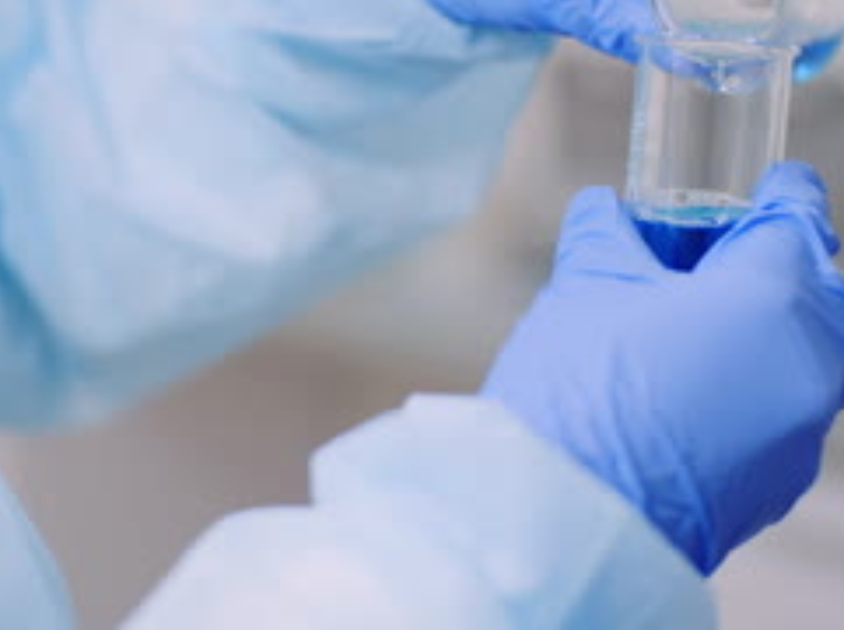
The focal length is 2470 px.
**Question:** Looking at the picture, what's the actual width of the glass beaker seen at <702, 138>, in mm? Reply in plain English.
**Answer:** It measures about 45 mm.

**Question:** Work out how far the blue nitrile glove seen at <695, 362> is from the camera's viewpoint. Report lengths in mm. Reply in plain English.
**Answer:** About 659 mm from the camera.

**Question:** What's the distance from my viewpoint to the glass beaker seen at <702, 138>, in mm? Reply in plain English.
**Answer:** 755 mm.

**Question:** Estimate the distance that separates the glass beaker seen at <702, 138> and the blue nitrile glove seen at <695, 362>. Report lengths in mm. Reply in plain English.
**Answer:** ~115 mm

